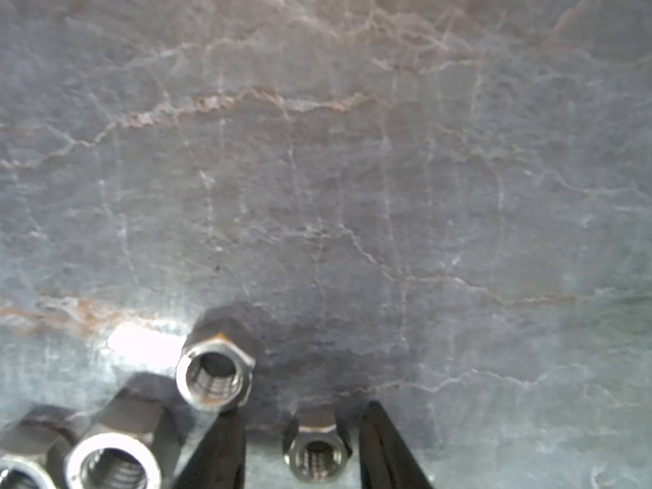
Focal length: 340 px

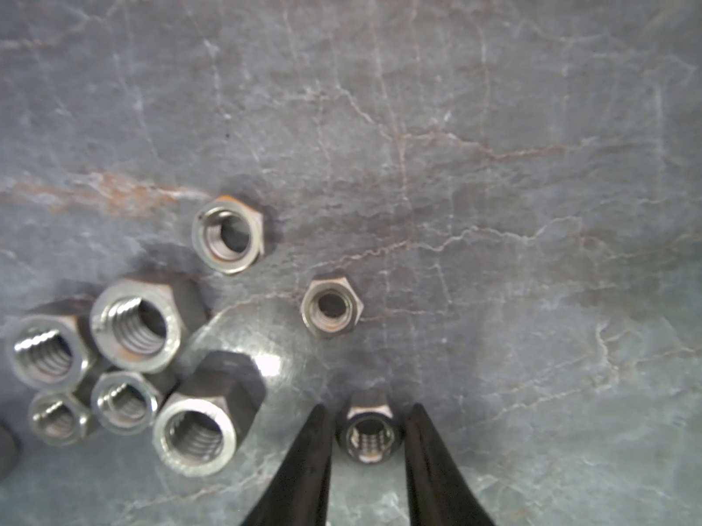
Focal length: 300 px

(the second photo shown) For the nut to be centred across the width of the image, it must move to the right.
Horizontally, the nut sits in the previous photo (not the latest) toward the left.
